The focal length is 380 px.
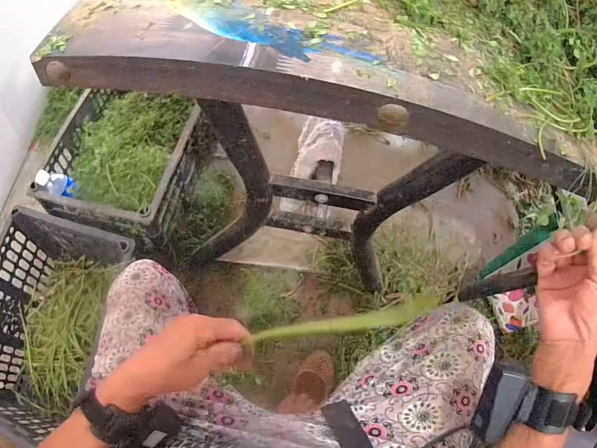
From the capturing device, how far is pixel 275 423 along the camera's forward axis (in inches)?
14.39

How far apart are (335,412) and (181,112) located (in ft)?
2.696

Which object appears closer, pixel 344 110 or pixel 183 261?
pixel 344 110

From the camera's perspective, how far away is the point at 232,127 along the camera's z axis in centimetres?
50.6

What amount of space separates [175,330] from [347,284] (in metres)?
0.742

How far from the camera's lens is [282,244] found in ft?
3.277

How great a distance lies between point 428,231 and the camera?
45.43 inches

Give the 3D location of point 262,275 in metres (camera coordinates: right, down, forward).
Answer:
(-0.095, 0.136, 0.997)

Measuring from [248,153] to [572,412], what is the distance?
50.6 cm

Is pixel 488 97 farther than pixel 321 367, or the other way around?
pixel 321 367

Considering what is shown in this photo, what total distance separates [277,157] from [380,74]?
944mm

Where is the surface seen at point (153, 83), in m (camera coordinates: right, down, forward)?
(-0.136, -0.136, 0.326)

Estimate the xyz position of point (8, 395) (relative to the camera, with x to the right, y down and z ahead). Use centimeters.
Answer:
(-72.8, 42.5, 67.2)

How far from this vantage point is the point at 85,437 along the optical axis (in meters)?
0.245

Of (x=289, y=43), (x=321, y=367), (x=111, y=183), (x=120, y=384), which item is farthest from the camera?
(x=321, y=367)

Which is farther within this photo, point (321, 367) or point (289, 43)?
point (321, 367)

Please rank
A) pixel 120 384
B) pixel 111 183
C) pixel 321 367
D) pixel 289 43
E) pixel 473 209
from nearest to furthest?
pixel 120 384
pixel 289 43
pixel 111 183
pixel 321 367
pixel 473 209

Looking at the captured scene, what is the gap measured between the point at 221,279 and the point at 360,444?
694mm

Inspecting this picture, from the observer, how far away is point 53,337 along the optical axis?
2.412ft

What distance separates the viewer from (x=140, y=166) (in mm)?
772

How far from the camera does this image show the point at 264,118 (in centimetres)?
119.9

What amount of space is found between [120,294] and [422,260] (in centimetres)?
87.0

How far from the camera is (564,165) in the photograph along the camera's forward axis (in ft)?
1.129
